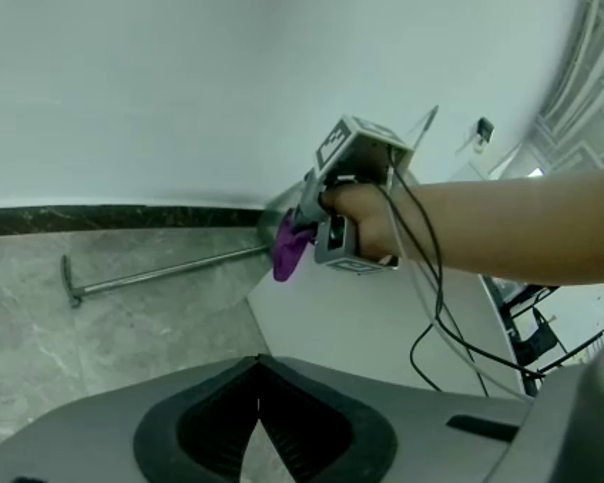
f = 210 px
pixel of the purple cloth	<289, 247>
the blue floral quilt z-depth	blue floral quilt not visible
